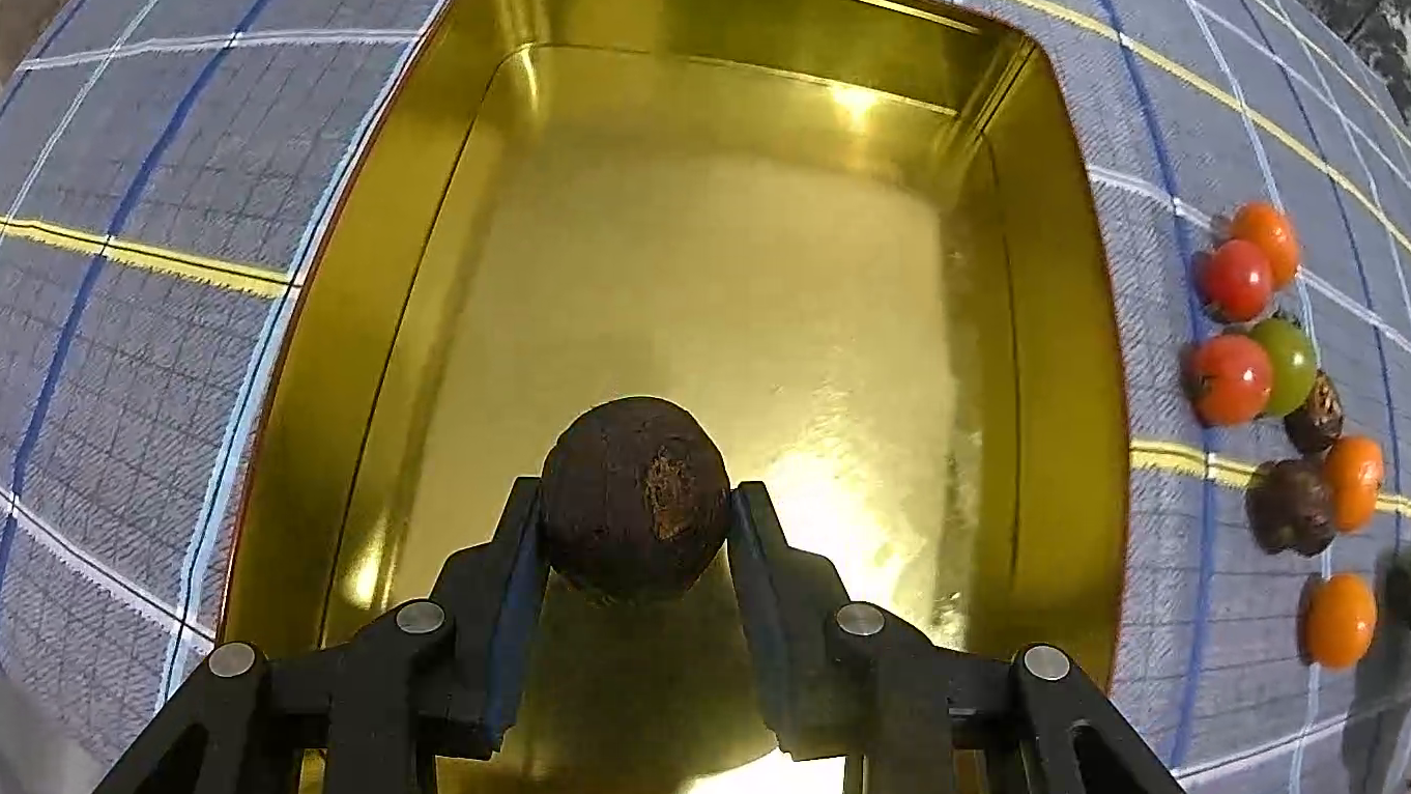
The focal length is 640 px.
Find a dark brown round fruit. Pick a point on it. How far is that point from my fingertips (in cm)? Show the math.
Where the fingertips would meet: at (635, 496), depth ≈ 13.1 cm
Dark brown round fruit: at (636, 516), depth ≈ 10.2 cm
Ahead = object depth - fingertip depth = 10.2 - 13.1 = -2.9 cm
Right of the fingertips ≈ 0.0 cm
Down from the fingertips ≈ -0.4 cm
Distance = √(ahead² + right² + down²) = √((-2.9)² + 0.0² + (-0.4)²) = 2.9 cm
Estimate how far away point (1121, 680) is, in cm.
12.5
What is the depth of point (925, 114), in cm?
19.8
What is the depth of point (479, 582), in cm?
8.5
